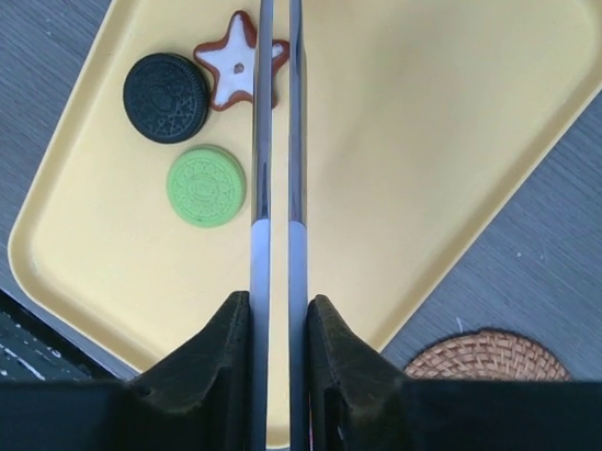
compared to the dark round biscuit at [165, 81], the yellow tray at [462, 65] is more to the right in this shot.
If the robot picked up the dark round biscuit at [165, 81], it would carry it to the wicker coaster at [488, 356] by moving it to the right in the frame.
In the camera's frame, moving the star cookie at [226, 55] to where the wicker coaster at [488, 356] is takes 144 mm to the right, 157 mm down and 30 mm forward.
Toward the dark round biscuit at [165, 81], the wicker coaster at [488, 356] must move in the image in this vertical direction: up.
